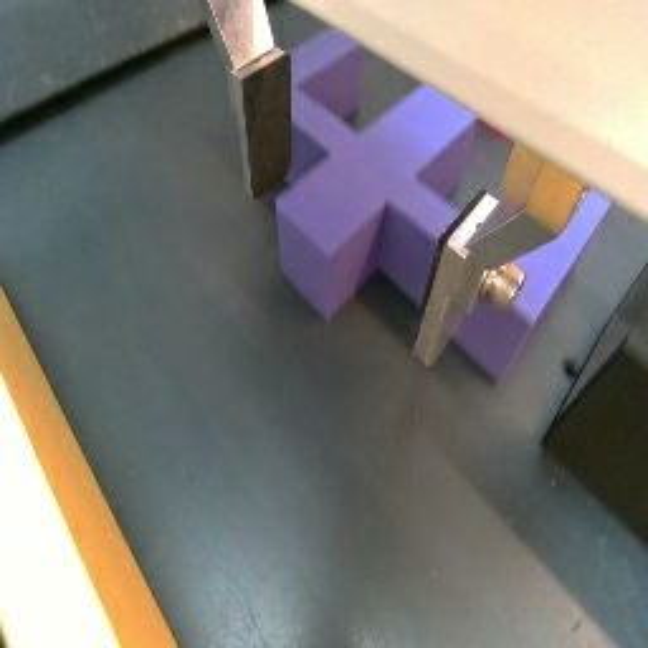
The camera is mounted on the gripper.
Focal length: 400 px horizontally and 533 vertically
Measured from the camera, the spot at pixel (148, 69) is 25.6 cm away.
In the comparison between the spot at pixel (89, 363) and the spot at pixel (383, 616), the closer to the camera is the spot at pixel (383, 616).
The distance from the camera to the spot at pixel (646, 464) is 11.4 cm.
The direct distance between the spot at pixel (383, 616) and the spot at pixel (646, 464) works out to 8.4 cm.
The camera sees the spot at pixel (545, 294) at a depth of 13.6 cm.
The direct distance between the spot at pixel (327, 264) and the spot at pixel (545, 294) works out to 7.6 cm.
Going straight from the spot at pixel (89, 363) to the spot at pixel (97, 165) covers 9.8 cm.
